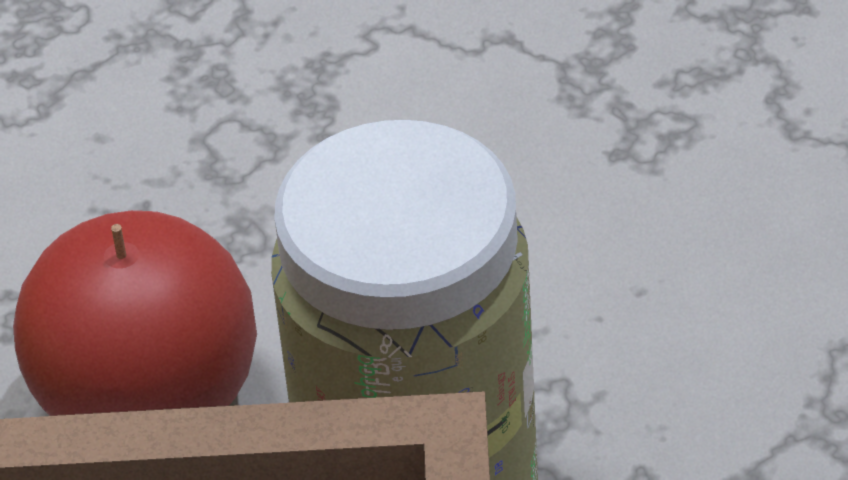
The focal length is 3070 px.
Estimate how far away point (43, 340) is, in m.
0.766
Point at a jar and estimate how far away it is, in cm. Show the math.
Position in the image: (408, 278)
Opposite edges: (276, 307), (529, 297)
Size in pixels = √((529 − 276)² + (307 − 297)²) = 253 px
True size ≈ 5.8 cm
Distance from the camera = focal length × true size ÷ size in pixels = 3070 × 5.8 ÷ 253 = 70.4 cm
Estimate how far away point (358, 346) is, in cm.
69.5
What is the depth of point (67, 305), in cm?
76.3
